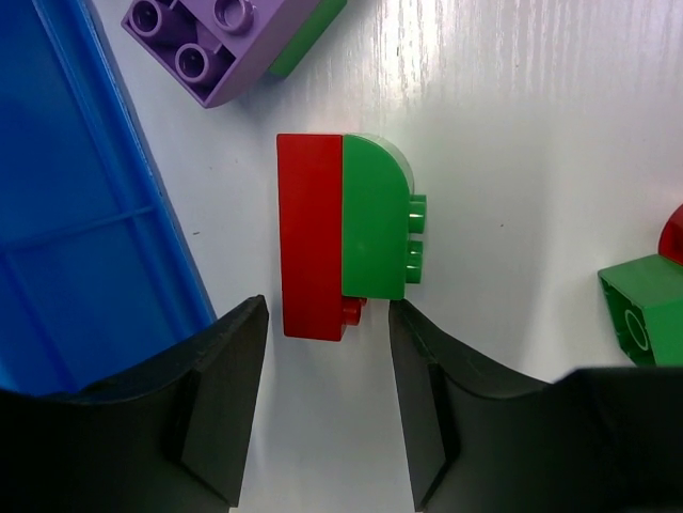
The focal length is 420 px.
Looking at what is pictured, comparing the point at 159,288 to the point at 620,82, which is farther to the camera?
the point at 159,288

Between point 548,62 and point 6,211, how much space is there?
159 mm

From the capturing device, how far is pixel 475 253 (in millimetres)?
148

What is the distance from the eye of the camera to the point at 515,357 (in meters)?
0.156

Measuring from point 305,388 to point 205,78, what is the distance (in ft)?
0.413

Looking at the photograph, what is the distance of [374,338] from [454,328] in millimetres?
31

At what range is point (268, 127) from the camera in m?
0.149

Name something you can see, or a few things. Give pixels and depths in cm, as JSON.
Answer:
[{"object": "purple lego", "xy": [213, 43], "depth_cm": 11.2}]

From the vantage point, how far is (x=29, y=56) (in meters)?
0.126

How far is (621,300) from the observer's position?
0.134 m

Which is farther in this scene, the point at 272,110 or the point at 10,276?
the point at 272,110

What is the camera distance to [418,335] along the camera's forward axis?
106 millimetres

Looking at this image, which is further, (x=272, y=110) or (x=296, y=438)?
(x=296, y=438)

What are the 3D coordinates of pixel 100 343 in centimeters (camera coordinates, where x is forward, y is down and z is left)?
(12.8, 2.7, 7.6)

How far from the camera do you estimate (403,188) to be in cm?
11.7

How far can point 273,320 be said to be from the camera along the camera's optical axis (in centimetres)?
17.1

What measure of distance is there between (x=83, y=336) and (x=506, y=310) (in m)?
0.139

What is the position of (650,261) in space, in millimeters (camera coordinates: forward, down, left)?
(133, 1, -98)
